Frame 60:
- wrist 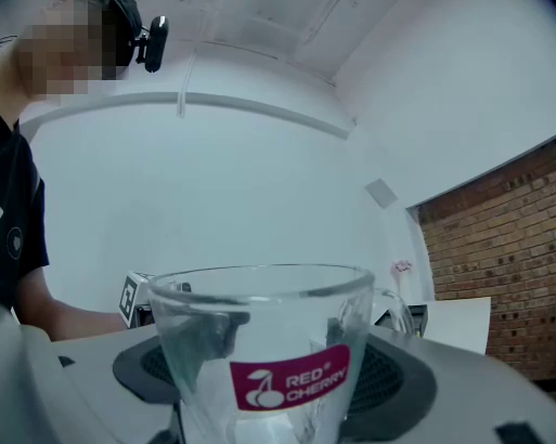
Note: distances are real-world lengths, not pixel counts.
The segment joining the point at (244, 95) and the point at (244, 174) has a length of 0.580 m.
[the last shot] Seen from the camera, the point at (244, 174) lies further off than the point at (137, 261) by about 0.291 m.
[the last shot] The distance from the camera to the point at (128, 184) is 0.500 m.
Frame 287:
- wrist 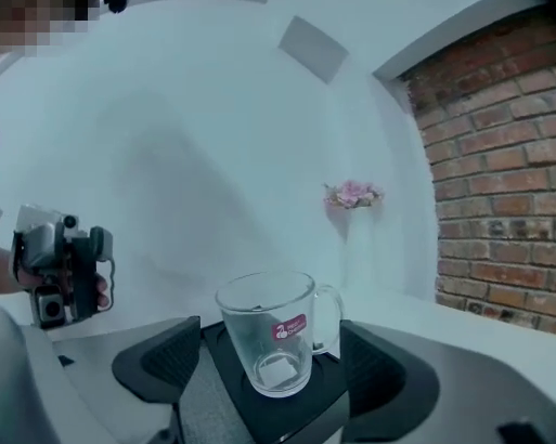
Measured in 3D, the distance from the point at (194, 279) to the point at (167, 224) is 0.133 m.
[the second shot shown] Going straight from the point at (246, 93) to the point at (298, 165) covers 0.248 m.
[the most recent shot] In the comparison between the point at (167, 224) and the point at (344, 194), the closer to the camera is the point at (167, 224).
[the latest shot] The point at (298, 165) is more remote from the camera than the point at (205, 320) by 0.111 m.
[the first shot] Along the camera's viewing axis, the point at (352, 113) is 1.298 m out.
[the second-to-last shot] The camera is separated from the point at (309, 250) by 0.723 m.
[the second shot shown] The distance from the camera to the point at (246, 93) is 0.384 m.
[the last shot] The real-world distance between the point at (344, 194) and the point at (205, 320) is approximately 0.436 m.
